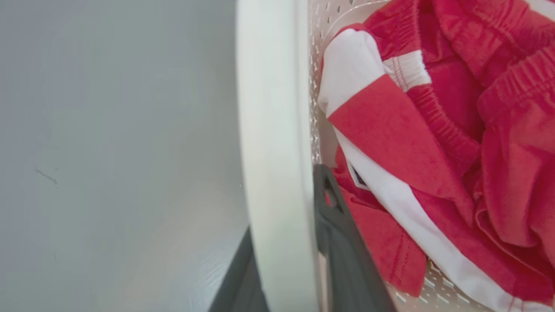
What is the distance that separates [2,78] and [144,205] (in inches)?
5.62

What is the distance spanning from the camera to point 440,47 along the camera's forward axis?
0.478 ft

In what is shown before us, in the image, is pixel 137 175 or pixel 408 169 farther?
pixel 137 175

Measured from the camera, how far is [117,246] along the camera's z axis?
0.717ft

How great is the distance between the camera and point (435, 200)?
0.448 feet

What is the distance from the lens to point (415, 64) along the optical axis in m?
0.134

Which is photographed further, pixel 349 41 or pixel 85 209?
pixel 85 209

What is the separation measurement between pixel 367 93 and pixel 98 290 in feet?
0.829

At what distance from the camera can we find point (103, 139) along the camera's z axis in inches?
8.29

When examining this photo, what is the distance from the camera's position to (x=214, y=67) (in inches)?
8.10

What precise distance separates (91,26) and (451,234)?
27.3 centimetres

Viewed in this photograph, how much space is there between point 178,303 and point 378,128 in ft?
0.679

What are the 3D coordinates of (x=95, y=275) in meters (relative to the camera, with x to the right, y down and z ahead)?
(-0.146, 0.097, 0.223)

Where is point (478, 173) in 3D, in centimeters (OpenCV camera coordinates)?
(10.6, 0.9, 13.7)

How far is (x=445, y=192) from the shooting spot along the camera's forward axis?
0.432 ft

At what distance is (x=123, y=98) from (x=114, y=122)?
0.019 meters

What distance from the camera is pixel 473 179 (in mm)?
138

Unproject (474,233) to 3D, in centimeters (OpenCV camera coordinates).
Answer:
(10.4, 4.1, 13.7)

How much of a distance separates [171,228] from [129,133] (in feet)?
0.257

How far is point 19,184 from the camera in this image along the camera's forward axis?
0.215 meters

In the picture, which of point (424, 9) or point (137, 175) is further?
point (137, 175)
